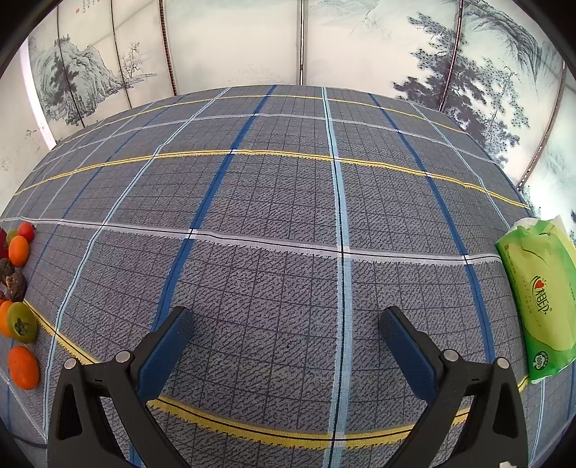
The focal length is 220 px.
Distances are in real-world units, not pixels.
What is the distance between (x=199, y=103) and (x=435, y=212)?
0.41 m

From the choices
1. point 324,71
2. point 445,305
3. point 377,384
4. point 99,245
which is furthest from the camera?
point 324,71

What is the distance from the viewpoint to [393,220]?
0.15 metres

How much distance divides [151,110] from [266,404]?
1.761 ft

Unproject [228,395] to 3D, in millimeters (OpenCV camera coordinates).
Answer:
(-29, 73, 87)

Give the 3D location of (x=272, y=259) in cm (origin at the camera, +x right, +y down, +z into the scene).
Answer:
(-0.9, 0.9, 13.3)

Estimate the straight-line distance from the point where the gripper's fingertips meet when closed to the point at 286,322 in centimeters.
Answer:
1.9

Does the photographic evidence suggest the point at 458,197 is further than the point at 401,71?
No

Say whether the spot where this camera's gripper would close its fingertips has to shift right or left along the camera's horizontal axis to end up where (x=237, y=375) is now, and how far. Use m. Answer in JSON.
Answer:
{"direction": "left", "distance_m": 0.025}

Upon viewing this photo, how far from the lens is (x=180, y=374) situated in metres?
0.09

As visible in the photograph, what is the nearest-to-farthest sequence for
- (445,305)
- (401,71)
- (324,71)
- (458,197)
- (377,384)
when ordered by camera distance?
(377,384), (445,305), (458,197), (401,71), (324,71)

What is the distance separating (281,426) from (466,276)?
6.09 inches

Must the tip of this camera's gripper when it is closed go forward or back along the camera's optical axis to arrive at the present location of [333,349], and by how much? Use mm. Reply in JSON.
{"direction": "back", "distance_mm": 28}

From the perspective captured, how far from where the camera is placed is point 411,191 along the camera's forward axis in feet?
0.57

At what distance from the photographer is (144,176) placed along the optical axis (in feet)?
0.63

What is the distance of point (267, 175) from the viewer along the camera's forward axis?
0.18 metres

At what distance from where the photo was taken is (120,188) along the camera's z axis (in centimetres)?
18.3

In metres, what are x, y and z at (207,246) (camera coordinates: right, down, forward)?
(-0.052, 0.001, 0.139)

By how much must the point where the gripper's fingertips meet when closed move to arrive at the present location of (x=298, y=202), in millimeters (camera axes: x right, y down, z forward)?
(7, -68, 33)

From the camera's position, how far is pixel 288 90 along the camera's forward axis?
1.167 feet

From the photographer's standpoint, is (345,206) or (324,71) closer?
(345,206)

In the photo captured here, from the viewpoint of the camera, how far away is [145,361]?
2.33 inches

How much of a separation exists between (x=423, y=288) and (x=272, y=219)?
0.11 meters

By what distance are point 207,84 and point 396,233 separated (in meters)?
0.85

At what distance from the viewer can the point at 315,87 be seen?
38.4 centimetres

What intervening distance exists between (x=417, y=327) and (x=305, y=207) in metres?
0.11

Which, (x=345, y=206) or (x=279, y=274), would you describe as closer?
(x=279, y=274)
